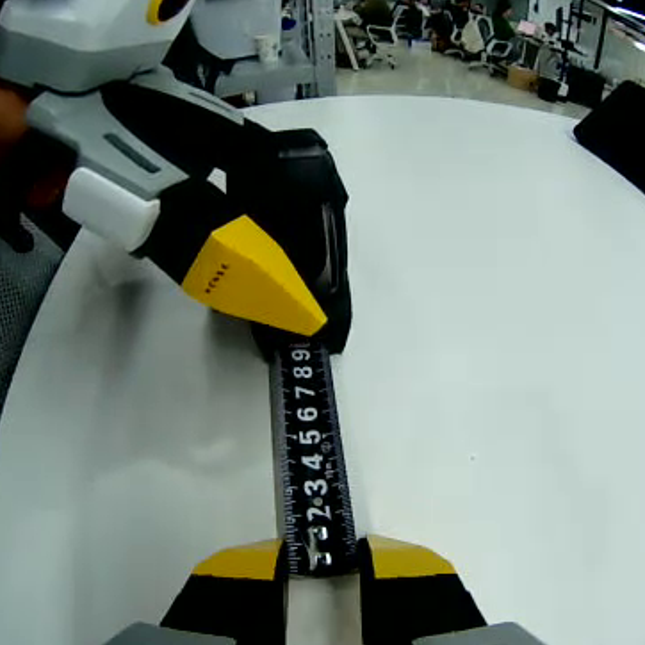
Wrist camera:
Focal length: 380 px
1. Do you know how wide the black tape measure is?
0.024 m
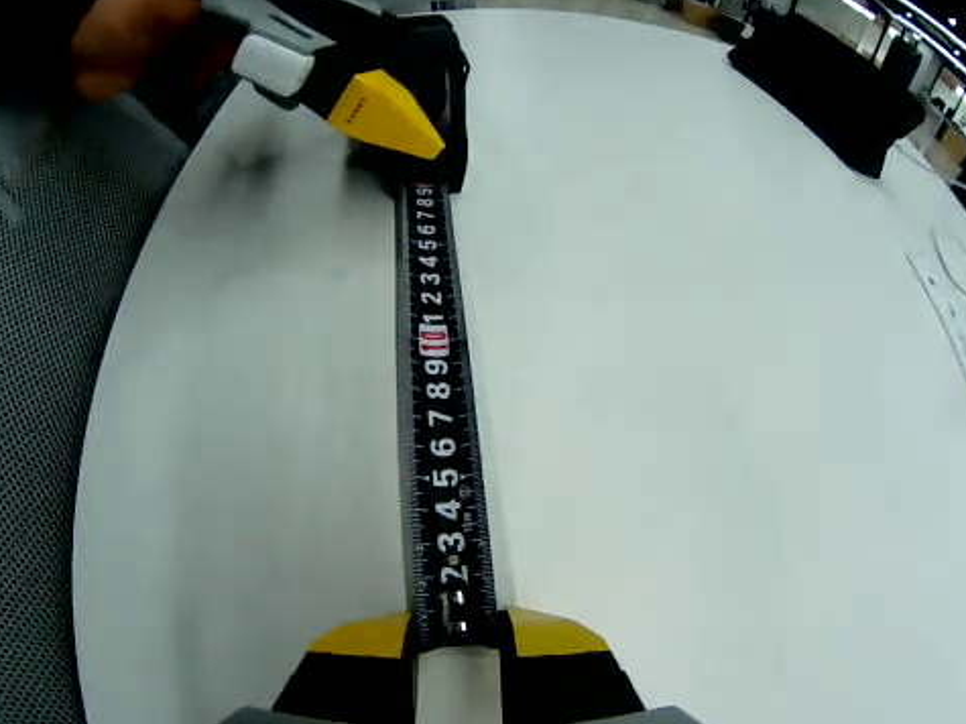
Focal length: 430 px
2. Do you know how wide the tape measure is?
0.024 m
